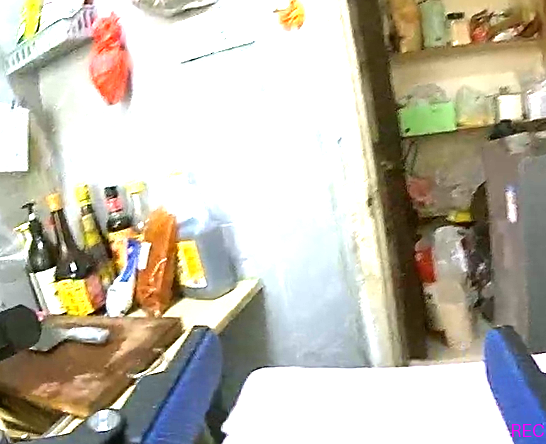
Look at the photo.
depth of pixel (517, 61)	171.0 cm
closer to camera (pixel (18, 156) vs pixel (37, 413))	Pixel (37, 413)
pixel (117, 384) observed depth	54.0 cm
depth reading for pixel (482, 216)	157.4 cm
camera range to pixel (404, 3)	175.7 cm
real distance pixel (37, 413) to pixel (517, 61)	215.6 cm
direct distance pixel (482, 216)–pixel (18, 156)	157.8 cm
